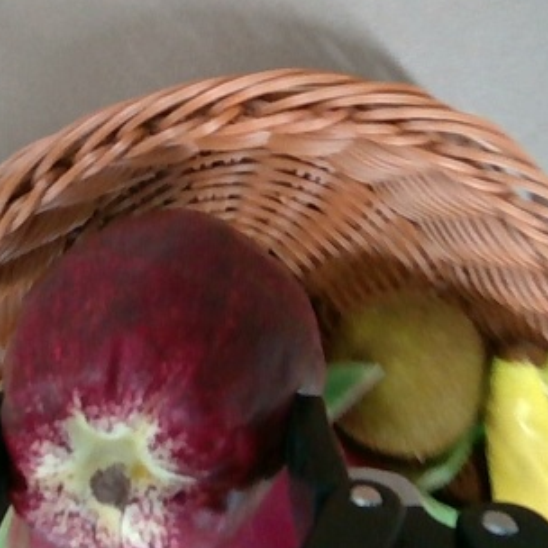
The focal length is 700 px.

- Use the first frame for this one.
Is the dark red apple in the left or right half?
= left
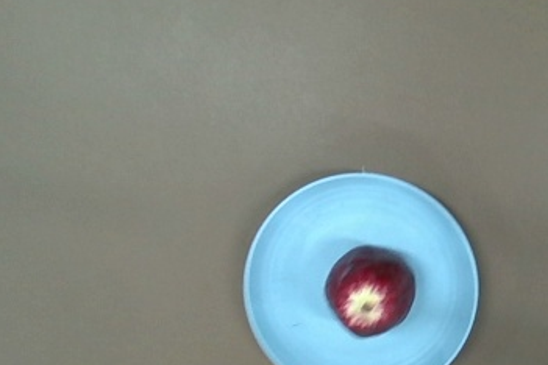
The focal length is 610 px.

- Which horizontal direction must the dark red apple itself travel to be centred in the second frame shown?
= left
